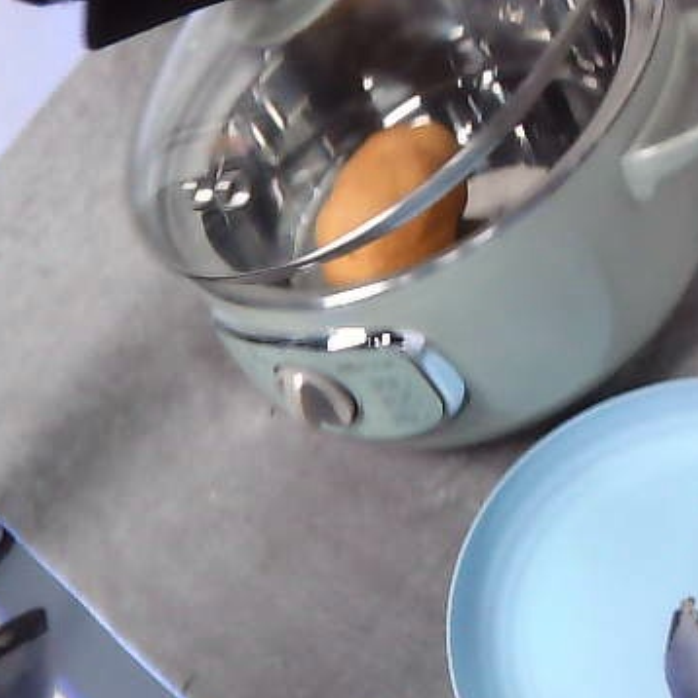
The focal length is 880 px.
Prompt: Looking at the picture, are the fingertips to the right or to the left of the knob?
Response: right

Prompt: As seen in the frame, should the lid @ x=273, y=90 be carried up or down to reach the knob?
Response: down

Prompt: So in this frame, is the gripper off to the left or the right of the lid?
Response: right

